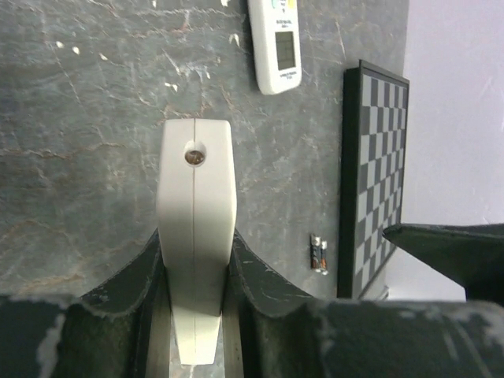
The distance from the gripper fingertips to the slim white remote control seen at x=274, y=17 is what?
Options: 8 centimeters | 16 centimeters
16 centimeters
